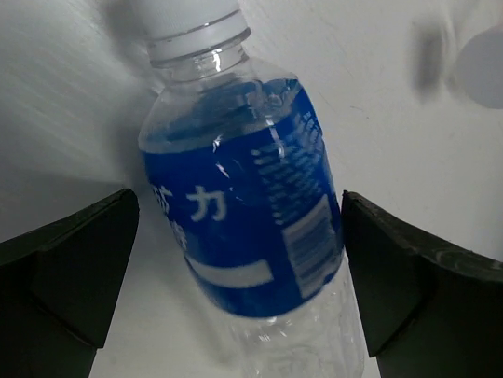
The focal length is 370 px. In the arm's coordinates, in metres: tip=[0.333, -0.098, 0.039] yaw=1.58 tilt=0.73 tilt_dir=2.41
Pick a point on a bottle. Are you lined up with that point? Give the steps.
Bottle: pixel (232, 145)
Where the gripper would land if lowered vertically: (237, 198)
Error right in the image ≈ -0.018 m
Error up in the image ≈ 0.035 m
Image right, in the arm's axes = (cos(yaw), sin(yaw)) = (cos(1.58), sin(1.58)) = (-0.009, 1.000)
Image up, in the arm's axes = (-sin(yaw), cos(yaw)) = (-1.000, -0.009)
Move = error right × image right + error up × image up = -0.018 × (-0.009, 1.000) + 0.035 × (-1.000, -0.009) = (-0.035, -0.018) m
New position = tip + move = (0.333, -0.098) + (-0.035, -0.018) = (0.298, -0.116) m
Length of the move = √((-0.035)² + (-0.018)²) = 0.039 m
Lined up (within 0.02 m)? 0.039 ≥ 0.02, so no
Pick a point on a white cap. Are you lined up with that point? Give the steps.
White cap: pixel (186, 7)
Where the gripper would land if lowered vertically: (237, 198)
Error right in the image ≈ -0.023 m
Error up in the image ≈ 0.072 m
Image right, in the arm's axes = (cos(yaw), sin(yaw)) = (cos(1.58), sin(1.58)) = (-0.009, 1.000)
Image up, in the arm's axes = (-sin(yaw), cos(yaw)) = (-1.000, -0.009)
Move = error right × image right + error up × image up = -0.023 × (-0.009, 1.000) + 0.072 × (-1.000, -0.009) = (-0.072, -0.024) m
New position = tip + move = (0.333, -0.098) + (-0.072, -0.024) = (0.261, -0.122) m
Length of the move = √((-0.072)² + (-0.024)²) = 0.076 m
Lined up (within 0.02 m)? 0.076 ≥ 0.02, so no
